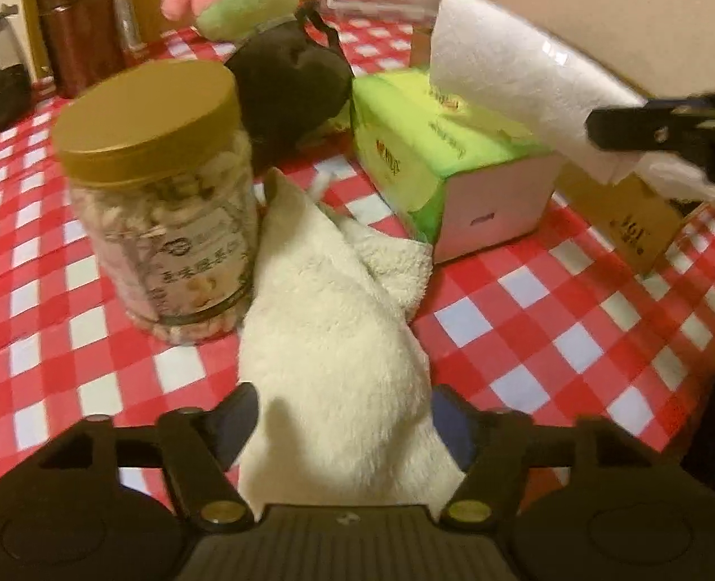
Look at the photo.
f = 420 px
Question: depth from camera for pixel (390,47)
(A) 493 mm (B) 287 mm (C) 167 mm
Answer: (A) 493 mm

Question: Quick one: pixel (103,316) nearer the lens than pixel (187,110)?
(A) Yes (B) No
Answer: (B) No

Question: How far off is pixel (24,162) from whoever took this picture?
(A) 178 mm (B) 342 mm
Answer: (B) 342 mm

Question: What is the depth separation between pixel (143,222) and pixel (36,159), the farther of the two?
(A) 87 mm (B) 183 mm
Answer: (B) 183 mm

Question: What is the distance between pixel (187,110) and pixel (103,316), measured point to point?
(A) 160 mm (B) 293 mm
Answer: (A) 160 mm

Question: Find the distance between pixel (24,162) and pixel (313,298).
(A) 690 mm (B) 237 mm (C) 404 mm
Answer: (C) 404 mm

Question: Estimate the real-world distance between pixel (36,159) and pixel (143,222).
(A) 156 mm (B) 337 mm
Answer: (B) 337 mm

